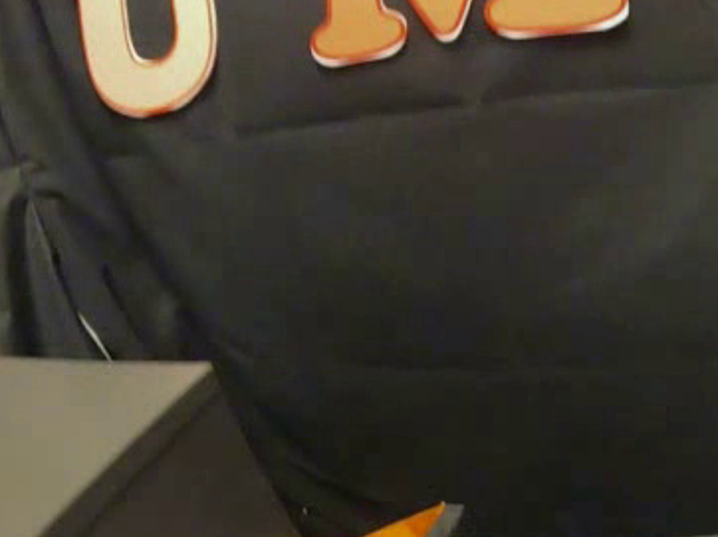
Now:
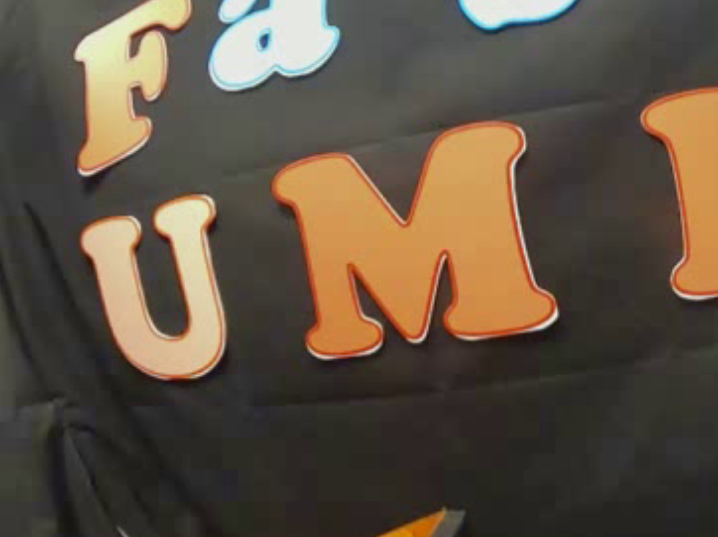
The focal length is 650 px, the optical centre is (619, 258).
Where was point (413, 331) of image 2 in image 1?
[445, 26]
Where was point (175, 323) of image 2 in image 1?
[159, 45]
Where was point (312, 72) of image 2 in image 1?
out of view
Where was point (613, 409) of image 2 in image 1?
[680, 146]
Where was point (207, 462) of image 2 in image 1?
[181, 219]
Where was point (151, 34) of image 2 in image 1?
out of view
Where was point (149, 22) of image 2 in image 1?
out of view
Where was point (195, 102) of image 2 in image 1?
out of view
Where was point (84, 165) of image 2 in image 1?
out of view
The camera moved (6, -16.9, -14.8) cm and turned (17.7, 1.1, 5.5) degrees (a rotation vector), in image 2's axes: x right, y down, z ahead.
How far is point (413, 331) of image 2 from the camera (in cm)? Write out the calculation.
Match in image 1: (445, 26)
Lens distortion: too large to triangulate
Estimated depth ≈ 89.3 cm
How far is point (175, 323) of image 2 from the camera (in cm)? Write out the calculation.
Match in image 1: (159, 45)
Lens distortion: too large to triangulate
Estimated depth ≈ 91.1 cm
